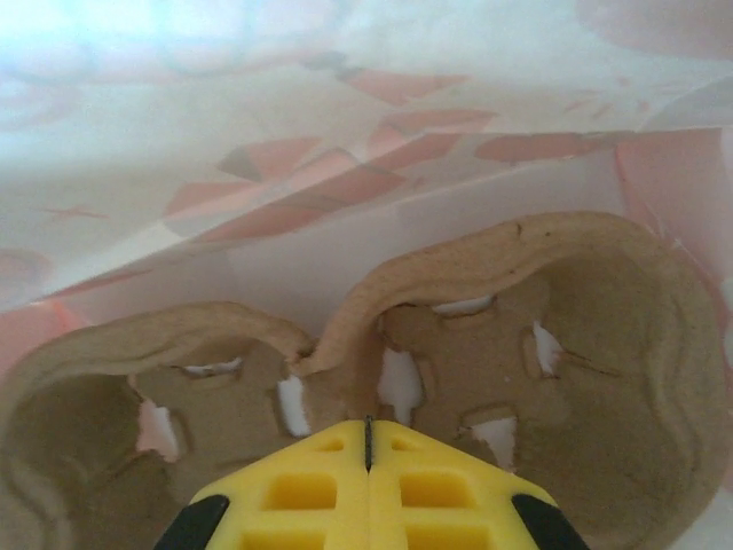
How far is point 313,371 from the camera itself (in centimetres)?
10.5

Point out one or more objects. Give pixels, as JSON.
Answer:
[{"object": "pulp cup carrier", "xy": [573, 345]}]

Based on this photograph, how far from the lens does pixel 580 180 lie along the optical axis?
14.9cm

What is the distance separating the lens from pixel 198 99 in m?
0.155

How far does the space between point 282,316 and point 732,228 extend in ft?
0.517

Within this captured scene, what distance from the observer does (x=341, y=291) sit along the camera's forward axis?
0.166m

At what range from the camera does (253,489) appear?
65mm

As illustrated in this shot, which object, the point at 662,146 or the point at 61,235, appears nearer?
the point at 662,146

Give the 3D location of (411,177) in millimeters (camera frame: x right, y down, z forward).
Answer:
(17, -34, 154)

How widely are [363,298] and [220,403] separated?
3.03 inches

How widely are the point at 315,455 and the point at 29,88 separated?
0.557 ft

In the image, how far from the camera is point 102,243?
171 millimetres

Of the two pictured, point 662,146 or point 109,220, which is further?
point 109,220

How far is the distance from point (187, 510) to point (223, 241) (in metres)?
0.118

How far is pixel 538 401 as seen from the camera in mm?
144

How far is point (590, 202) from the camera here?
15.0 centimetres

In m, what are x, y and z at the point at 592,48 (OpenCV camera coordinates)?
(0.072, -0.071, 0.140)

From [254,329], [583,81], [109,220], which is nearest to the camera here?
[254,329]
